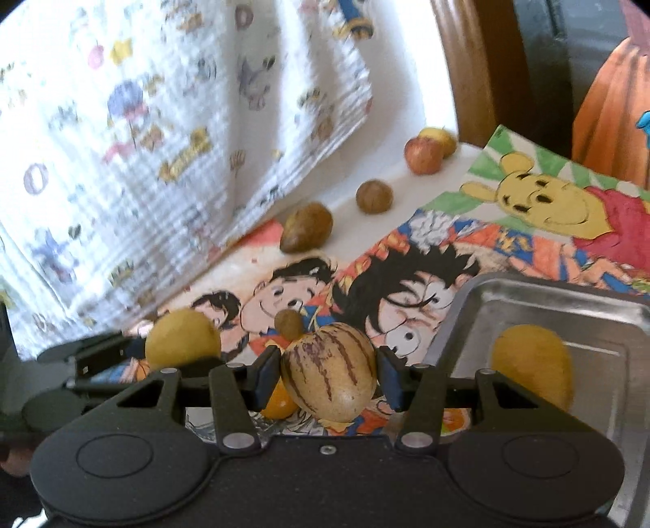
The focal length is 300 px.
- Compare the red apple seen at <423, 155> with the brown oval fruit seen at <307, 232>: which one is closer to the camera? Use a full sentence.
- Between the red apple seen at <423, 155> and the brown oval fruit seen at <307, 232>, the lens is nearest to the brown oval fruit.
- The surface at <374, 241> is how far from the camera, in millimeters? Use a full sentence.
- The range from the camera to the surface at <374, 241> is 344 millimeters.
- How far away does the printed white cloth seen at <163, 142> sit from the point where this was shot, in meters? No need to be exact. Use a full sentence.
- In camera coordinates, the printed white cloth seen at <163, 142> has a depth of 0.25 meters.
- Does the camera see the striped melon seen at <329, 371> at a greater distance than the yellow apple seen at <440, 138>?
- no
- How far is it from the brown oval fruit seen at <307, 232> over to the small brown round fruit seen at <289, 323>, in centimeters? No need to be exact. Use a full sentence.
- Going straight from the brown oval fruit seen at <307, 232> to the small brown round fruit seen at <289, 323> covers 12 centimeters.
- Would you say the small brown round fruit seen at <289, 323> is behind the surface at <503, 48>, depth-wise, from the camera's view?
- no
